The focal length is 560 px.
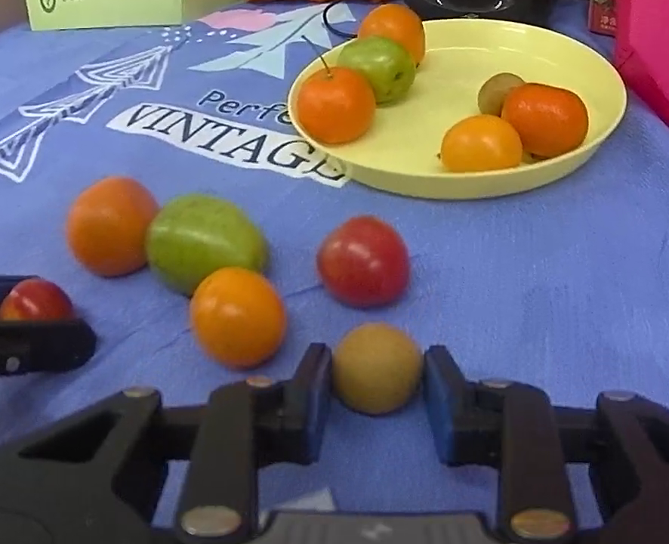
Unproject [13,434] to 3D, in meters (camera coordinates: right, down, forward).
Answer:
(-0.111, 0.058, 0.166)

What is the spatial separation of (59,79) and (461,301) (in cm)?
39.3

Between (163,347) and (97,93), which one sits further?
(97,93)

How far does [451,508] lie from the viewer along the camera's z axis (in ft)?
0.442

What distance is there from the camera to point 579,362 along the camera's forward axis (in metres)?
0.168

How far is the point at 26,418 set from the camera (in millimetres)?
171

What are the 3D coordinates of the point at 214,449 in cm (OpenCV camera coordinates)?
(-1.7, 2.5, 7.6)

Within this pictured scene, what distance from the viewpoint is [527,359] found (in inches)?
6.79

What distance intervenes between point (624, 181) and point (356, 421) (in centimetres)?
17.3

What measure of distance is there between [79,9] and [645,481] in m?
0.647

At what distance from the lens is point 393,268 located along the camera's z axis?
0.192 metres

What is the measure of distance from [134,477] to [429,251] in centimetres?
16.5

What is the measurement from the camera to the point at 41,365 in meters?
0.173

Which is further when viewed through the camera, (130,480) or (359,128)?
(359,128)

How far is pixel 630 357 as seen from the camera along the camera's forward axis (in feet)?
0.543

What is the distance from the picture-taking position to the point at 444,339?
0.606ft

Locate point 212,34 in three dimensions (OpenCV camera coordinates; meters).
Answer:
(-0.110, -0.205, 0.452)

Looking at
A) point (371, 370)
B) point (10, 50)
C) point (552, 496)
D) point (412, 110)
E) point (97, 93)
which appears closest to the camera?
point (552, 496)

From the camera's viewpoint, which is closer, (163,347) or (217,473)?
(217,473)

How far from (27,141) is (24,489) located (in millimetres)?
345

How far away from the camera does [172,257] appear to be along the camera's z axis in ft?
0.655

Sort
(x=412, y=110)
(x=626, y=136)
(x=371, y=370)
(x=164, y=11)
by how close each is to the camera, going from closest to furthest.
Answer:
(x=371, y=370)
(x=626, y=136)
(x=412, y=110)
(x=164, y=11)

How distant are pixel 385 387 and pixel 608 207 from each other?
148 mm
